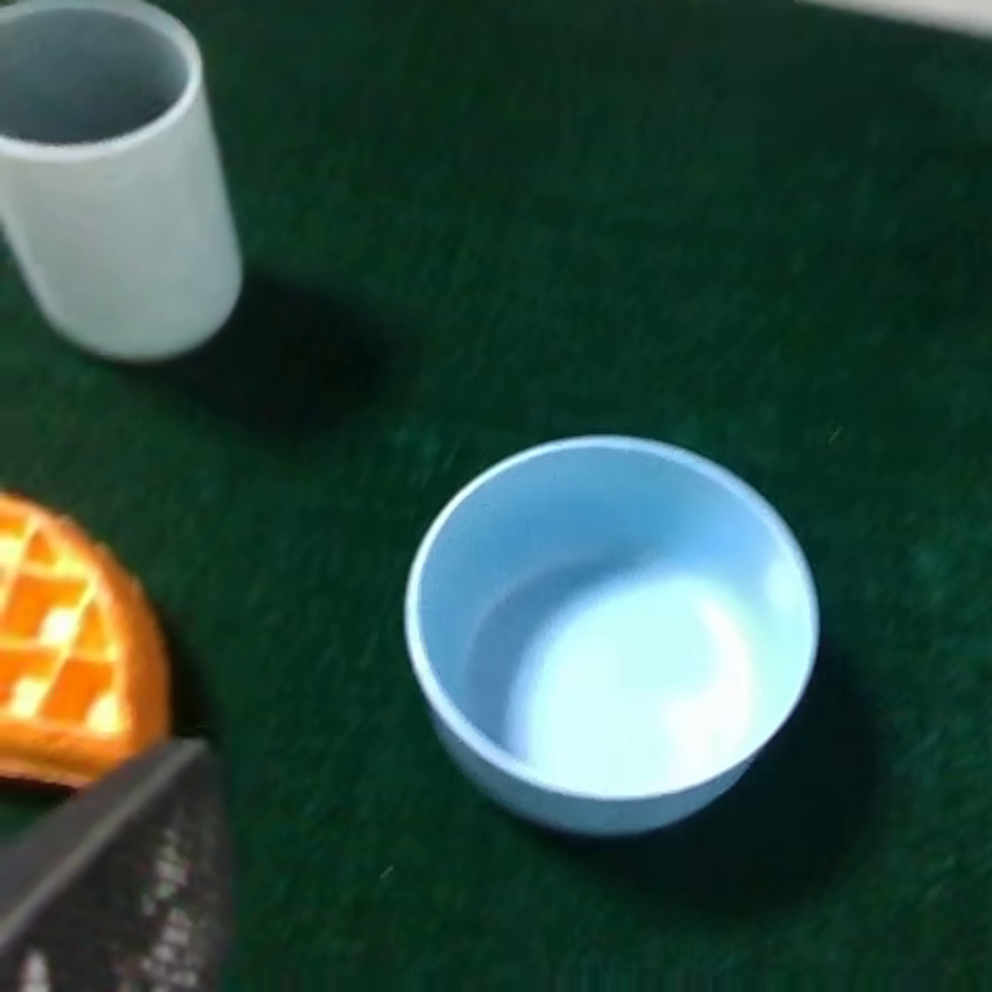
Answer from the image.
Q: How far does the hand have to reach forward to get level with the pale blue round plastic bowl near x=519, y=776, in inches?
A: 6.7 inches
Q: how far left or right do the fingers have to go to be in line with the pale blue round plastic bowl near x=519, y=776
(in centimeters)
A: Left: 3.9 centimeters
